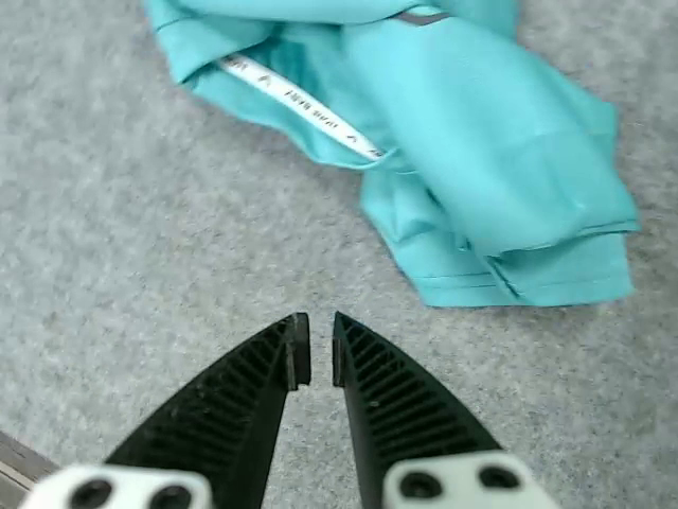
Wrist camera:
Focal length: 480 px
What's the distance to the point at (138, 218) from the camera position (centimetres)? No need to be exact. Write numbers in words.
Twenty-six centimetres.

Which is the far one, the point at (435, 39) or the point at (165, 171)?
The point at (165, 171).

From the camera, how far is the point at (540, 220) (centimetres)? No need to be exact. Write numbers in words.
Eighteen centimetres.

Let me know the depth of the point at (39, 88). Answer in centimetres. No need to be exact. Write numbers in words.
Twenty-five centimetres.

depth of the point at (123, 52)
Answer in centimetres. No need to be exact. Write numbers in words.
Twenty-four centimetres.

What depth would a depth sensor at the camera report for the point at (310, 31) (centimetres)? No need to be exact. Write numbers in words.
Twenty-two centimetres.

